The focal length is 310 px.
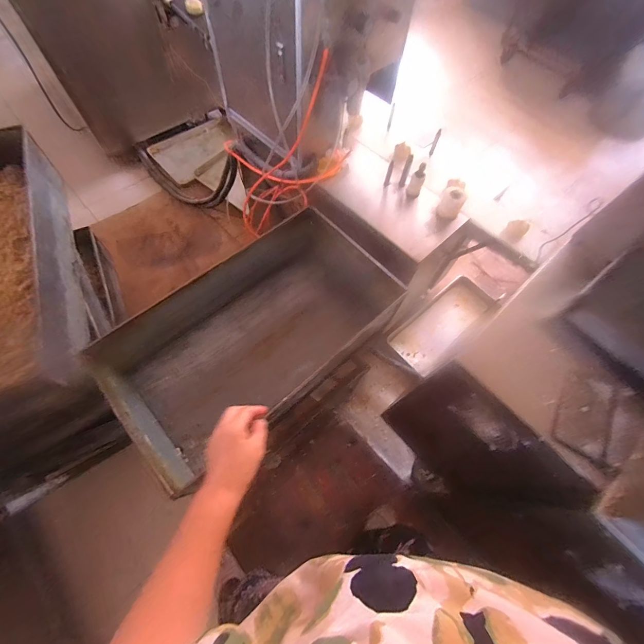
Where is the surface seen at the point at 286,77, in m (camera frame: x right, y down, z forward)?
(-0.099, -0.676, 0.869)

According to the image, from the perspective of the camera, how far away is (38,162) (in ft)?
3.412

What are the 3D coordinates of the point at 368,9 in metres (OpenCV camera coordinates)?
(0.122, -0.831, 0.834)

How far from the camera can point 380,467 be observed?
49.65 inches

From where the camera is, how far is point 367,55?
35.50 inches

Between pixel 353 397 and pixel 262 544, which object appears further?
pixel 353 397

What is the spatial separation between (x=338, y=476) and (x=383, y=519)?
0.217 metres

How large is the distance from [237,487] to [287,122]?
3.227ft

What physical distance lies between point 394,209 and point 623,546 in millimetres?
946

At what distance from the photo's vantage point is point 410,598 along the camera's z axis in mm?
236

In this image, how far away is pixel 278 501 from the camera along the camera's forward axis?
1.169 m

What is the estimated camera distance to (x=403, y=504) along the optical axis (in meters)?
1.187

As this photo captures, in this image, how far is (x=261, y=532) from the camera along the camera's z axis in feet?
3.721

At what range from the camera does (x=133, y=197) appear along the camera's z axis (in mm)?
2284

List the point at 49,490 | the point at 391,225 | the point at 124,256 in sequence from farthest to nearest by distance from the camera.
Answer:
the point at 124,256 → the point at 391,225 → the point at 49,490

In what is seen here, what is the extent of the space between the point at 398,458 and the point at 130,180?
2487mm

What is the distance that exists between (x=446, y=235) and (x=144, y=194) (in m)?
2.206

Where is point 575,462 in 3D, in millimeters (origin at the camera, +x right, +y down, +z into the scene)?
(394, 217, 488)

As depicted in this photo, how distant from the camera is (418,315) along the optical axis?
1.709 meters

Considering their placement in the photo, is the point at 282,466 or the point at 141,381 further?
the point at 282,466

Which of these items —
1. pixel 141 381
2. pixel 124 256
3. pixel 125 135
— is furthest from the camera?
pixel 125 135

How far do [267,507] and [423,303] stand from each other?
4.050 feet
